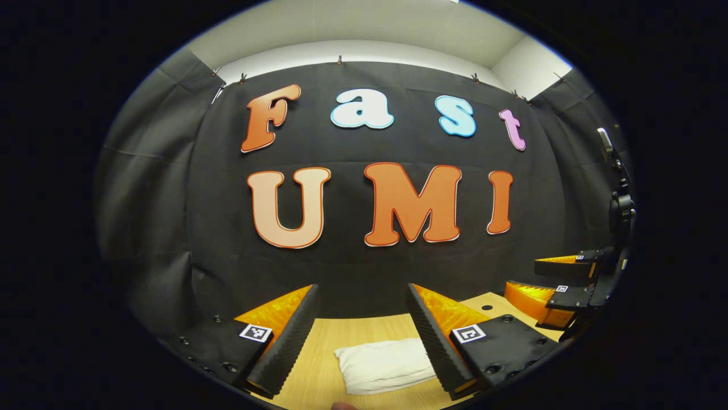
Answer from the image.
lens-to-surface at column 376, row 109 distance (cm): 56
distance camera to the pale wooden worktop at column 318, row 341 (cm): 47
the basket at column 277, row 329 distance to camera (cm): No basket in view.
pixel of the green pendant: Not visible.
